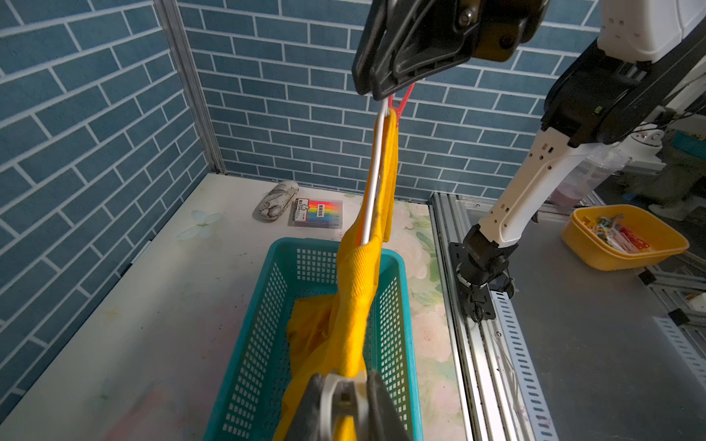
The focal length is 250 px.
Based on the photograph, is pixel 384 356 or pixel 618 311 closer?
pixel 384 356

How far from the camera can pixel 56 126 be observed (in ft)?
1.30

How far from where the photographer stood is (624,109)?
0.29m

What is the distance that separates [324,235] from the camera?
2.110 ft

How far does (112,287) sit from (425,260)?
0.69m

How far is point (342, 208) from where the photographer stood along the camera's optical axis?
2.319 ft

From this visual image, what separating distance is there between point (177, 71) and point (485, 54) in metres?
0.75

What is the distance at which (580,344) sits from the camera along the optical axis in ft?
1.67

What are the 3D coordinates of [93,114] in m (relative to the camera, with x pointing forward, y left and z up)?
(0.448, 0.457, 0.209)

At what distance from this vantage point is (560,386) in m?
0.45

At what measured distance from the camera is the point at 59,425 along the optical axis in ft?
1.18

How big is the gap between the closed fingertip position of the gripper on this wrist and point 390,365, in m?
0.35

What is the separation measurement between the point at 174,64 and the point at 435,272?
0.80 m

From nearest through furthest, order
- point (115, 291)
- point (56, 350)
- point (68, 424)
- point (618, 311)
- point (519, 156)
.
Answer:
point (68, 424) → point (56, 350) → point (115, 291) → point (618, 311) → point (519, 156)

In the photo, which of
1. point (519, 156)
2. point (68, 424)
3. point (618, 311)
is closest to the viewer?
point (68, 424)

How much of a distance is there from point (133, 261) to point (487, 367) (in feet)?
2.51

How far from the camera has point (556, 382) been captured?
459 mm

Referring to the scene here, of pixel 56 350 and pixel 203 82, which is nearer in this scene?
pixel 56 350

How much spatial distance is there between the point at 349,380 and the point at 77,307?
2.026ft

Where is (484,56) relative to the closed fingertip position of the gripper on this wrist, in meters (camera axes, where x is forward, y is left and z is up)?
(0.047, -0.080, 0.147)

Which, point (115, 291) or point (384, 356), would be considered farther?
point (115, 291)

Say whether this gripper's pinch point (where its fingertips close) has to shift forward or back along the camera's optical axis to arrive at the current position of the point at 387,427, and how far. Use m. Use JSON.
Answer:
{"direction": "back", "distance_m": 0.030}

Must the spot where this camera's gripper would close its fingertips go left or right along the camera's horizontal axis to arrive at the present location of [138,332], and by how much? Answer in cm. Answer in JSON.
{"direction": "left", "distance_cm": 37.7}

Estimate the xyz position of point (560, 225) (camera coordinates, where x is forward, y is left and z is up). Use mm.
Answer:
(746, -652, 31)

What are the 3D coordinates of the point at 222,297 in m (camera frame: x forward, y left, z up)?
(0.507, 0.251, -0.118)

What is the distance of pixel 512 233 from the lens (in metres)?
0.46

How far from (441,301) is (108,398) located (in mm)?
613
